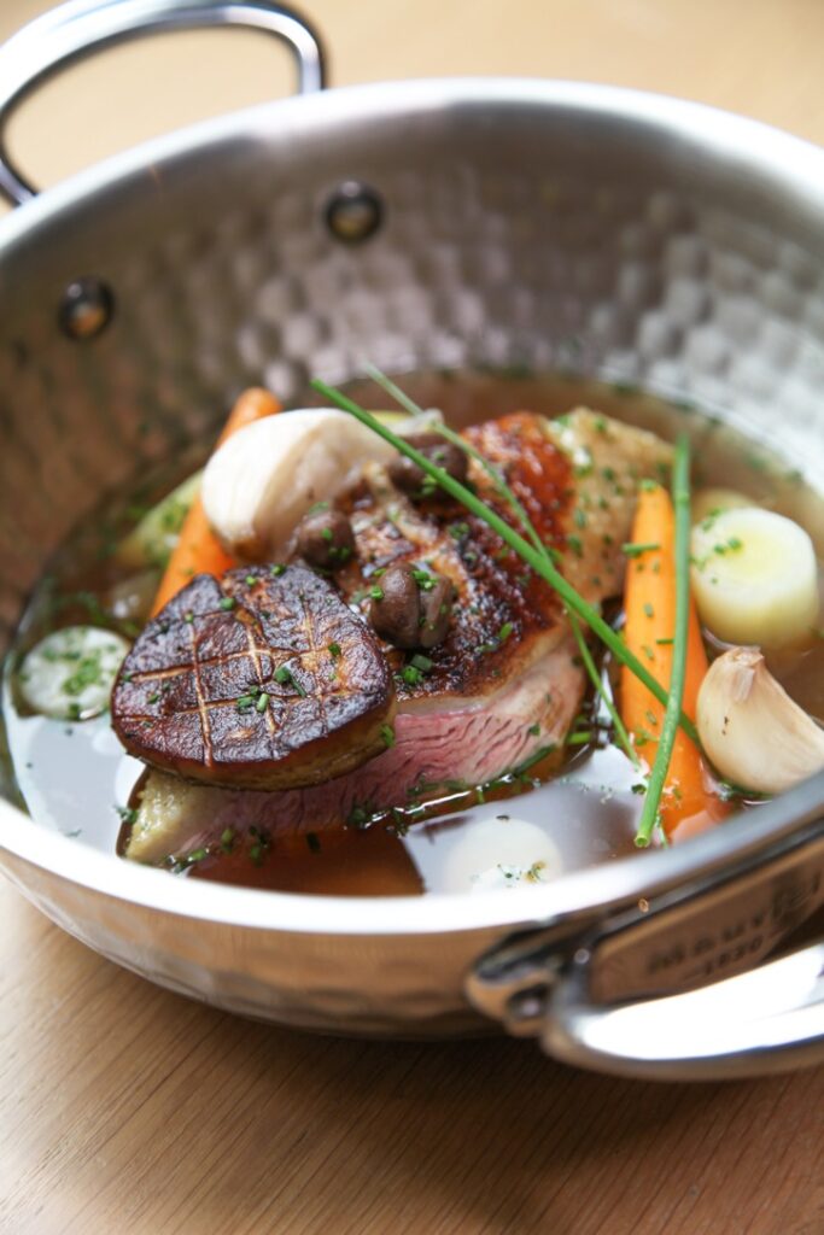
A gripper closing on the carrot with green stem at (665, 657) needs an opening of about 1.6 centimeters.
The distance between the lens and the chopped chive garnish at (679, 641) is 34.5 centimeters.
